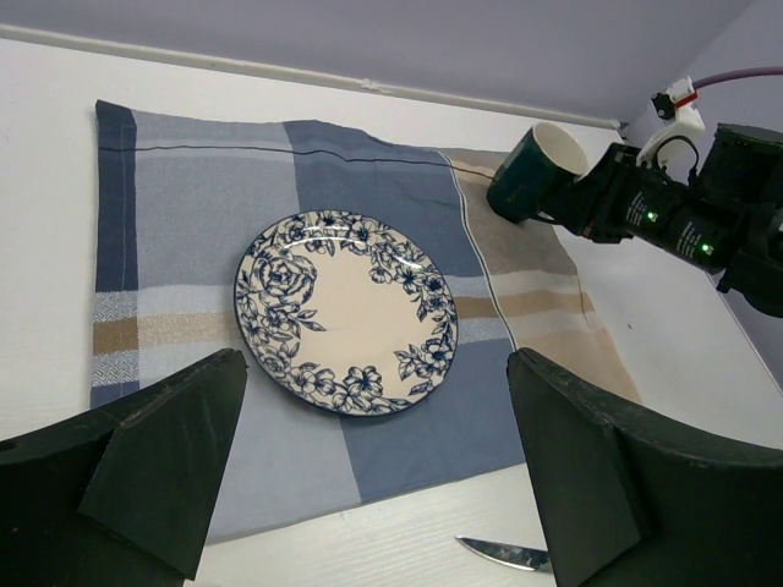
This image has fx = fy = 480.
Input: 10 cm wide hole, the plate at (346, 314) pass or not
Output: nope
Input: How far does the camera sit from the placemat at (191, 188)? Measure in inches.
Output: 18.0 in
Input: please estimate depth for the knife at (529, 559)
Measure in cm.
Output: 41.3 cm
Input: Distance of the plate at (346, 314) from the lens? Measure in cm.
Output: 45.4 cm
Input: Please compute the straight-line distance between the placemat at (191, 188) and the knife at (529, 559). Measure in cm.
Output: 45.7 cm
